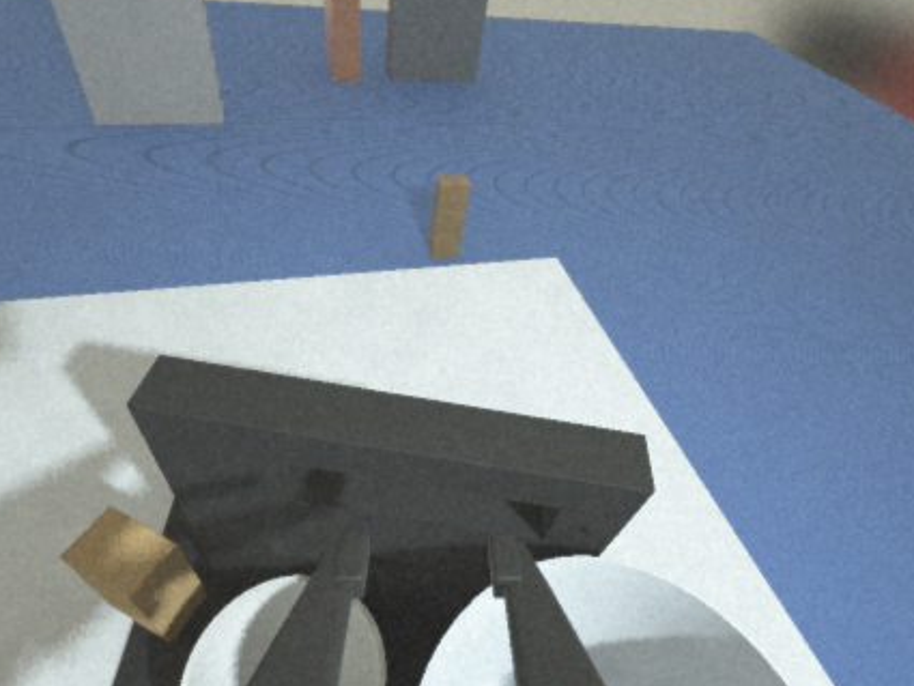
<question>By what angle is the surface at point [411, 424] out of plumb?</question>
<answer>90 degrees</answer>
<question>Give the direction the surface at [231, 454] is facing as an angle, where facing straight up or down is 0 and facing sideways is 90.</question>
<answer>90 degrees</answer>
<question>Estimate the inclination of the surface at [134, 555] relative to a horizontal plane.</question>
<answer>0 degrees</answer>
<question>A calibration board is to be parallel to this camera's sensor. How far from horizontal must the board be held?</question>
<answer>44 degrees</answer>
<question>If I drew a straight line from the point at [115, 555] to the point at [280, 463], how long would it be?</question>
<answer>102 mm</answer>
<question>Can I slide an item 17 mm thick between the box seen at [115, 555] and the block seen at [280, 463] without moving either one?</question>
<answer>nope</answer>
